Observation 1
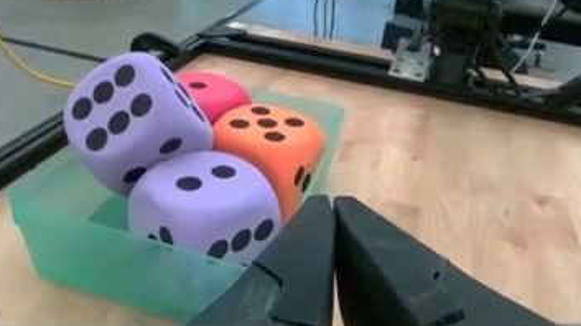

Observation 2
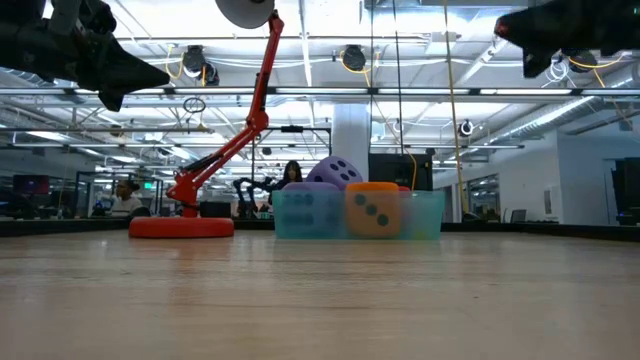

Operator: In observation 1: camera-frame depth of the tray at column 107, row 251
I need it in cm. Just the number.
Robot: 34.0
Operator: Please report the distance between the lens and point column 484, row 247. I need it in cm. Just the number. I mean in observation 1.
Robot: 46.8
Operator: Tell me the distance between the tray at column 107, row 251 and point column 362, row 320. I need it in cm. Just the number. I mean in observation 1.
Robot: 28.5
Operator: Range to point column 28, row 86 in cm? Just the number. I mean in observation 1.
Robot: 255.8
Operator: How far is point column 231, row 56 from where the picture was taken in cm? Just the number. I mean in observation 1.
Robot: 78.7
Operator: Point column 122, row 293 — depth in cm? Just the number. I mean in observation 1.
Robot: 36.2
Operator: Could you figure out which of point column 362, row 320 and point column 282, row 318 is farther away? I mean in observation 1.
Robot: point column 362, row 320
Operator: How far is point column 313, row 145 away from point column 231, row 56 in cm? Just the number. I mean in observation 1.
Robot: 38.8
